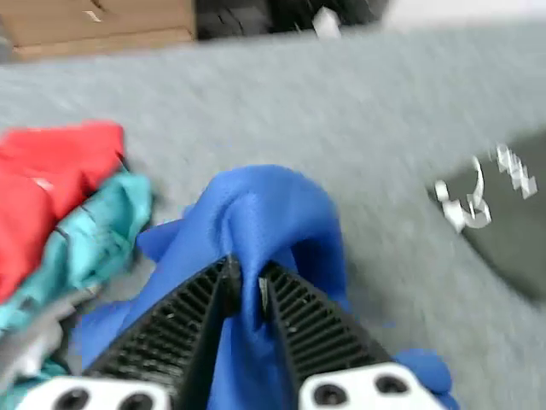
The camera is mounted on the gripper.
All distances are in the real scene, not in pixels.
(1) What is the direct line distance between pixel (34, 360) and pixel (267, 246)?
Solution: About 23.0 cm.
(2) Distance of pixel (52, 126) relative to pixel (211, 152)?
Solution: About 18.6 cm.
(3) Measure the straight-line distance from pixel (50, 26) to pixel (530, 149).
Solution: About 111.4 cm.
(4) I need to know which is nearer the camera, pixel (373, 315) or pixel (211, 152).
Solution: Pixel (373, 315).
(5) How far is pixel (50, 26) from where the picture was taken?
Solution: About 102.1 cm.
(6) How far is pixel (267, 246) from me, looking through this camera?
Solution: About 13.3 cm.
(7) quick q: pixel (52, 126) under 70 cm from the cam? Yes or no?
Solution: Yes.
